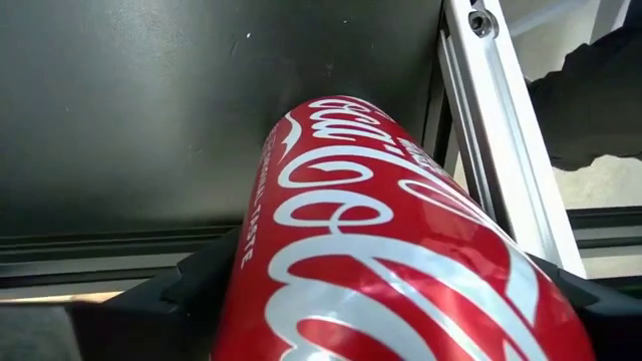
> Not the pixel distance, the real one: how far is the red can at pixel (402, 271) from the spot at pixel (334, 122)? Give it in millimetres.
56 millimetres.
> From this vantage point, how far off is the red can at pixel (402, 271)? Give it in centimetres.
4.8 centimetres.
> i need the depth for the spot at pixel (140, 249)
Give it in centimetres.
15.1 centimetres.
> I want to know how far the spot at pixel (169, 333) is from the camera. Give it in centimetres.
5.5 centimetres.
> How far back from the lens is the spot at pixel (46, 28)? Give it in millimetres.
109 millimetres.
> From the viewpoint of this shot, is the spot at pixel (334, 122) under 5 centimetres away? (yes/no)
No.
